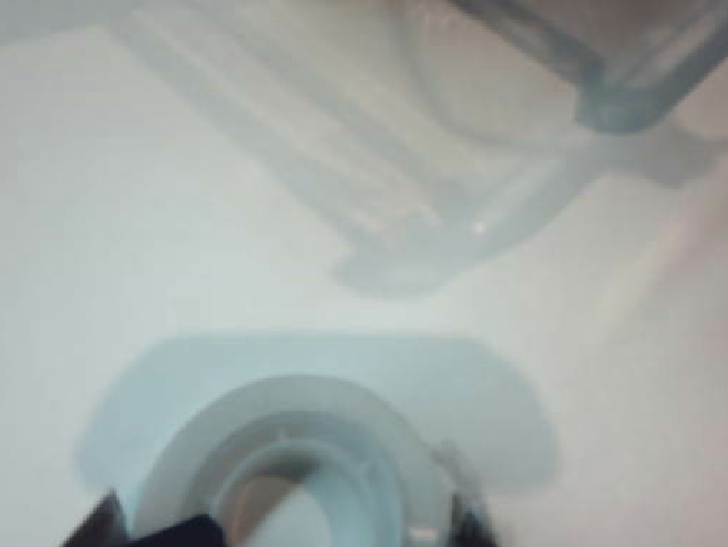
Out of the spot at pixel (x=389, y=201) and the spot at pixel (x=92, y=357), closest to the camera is the spot at pixel (x=92, y=357).
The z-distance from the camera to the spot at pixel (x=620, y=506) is 115 mm.
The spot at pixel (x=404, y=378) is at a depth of 124 mm.
